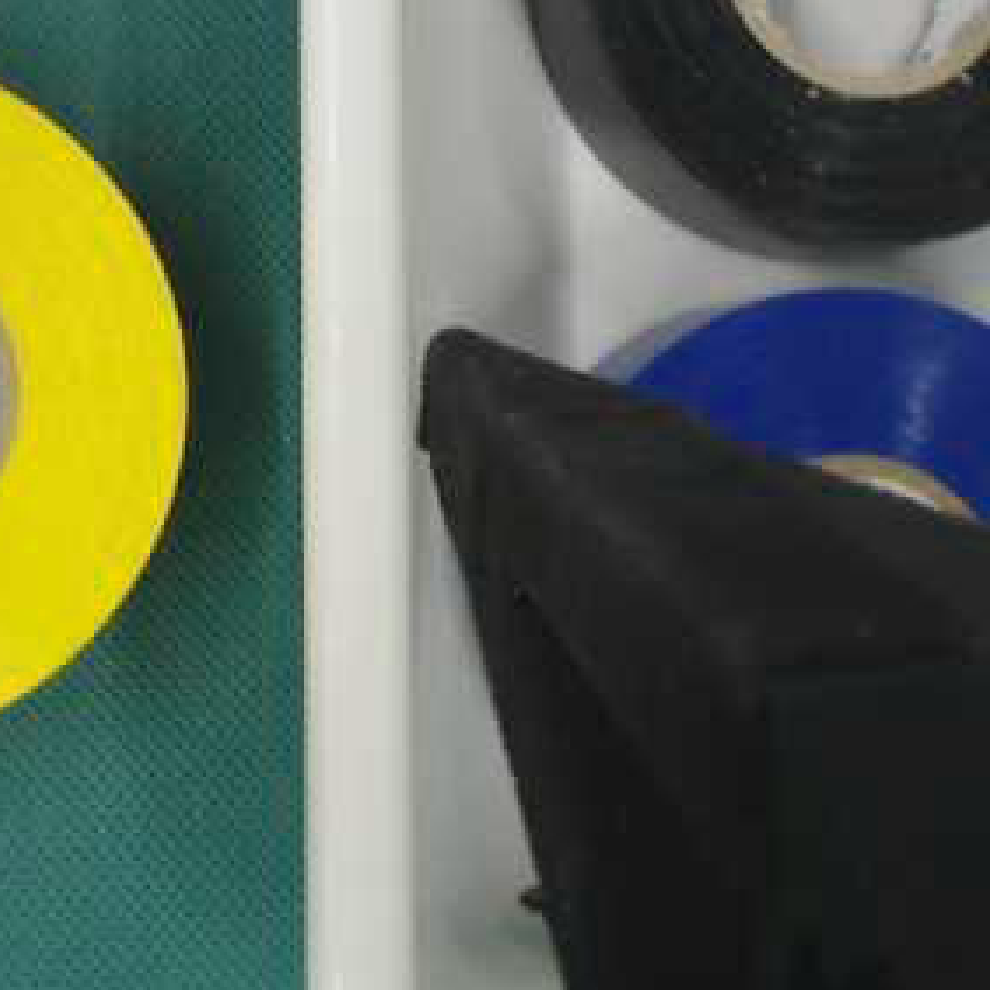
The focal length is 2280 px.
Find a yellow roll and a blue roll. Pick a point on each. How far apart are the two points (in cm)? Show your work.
Yellow roll: pixel (82, 393), depth ~ 24.4 cm
Blue roll: pixel (907, 418), depth ~ 25.7 cm
Difference across the image ~ 9.3 cm
Depth difference = 25.7 - 24.4 = 1.3 cm
Total distance = sqrt(difference across the image**2 + depth difference**2) = sqrt(9.3**2 + 1.3**2) = 9.4 cm
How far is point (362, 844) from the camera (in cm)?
22.3
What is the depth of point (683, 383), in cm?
25.3
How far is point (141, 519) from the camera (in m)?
0.244
